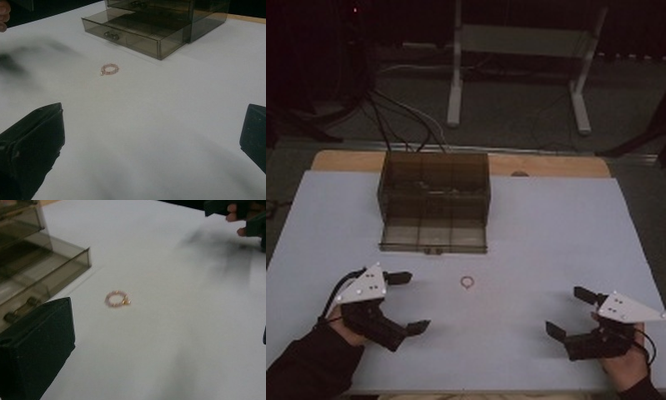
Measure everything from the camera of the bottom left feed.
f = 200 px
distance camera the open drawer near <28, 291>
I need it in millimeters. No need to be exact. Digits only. 202
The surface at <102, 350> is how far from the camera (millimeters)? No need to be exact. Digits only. 190
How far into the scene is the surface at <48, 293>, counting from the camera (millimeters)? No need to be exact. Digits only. 230
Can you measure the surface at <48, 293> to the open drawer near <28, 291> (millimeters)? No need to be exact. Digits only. 29
